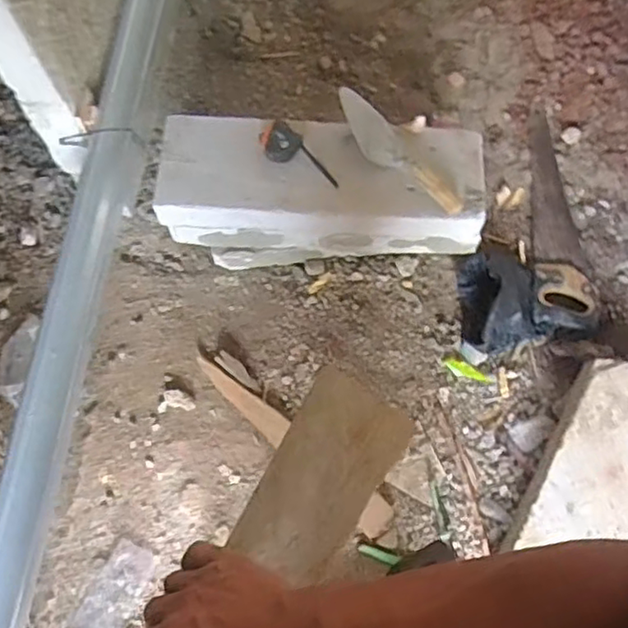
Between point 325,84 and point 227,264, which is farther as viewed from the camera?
point 325,84

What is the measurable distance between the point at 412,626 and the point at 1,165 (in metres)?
1.365

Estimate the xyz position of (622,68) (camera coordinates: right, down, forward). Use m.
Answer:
(0.657, -0.522, 1.367)

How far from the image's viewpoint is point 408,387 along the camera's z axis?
4.167 ft

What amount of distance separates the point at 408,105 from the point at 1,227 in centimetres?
93.7

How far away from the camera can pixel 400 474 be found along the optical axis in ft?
4.002

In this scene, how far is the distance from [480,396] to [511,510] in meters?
0.218

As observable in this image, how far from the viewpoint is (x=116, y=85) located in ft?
3.520

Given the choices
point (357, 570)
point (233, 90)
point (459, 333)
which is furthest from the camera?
point (233, 90)

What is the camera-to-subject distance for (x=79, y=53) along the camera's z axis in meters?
1.008

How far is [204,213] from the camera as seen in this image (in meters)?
1.167

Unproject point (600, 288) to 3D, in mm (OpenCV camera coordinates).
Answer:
(576, -50, 1290)

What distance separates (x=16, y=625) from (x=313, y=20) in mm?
1370

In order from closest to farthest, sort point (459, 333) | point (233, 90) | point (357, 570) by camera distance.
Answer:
1. point (357, 570)
2. point (459, 333)
3. point (233, 90)

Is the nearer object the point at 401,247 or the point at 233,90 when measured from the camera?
the point at 401,247

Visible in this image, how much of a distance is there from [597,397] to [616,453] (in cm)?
10.5

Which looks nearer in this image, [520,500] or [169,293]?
[520,500]

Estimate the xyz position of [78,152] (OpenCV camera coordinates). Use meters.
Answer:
(-0.394, -0.271, 1.075)

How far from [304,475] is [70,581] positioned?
87.2 centimetres

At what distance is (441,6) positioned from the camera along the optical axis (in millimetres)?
1521

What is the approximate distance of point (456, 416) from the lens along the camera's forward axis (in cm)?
125.3

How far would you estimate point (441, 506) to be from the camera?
1.194 metres

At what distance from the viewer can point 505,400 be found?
4.122 ft
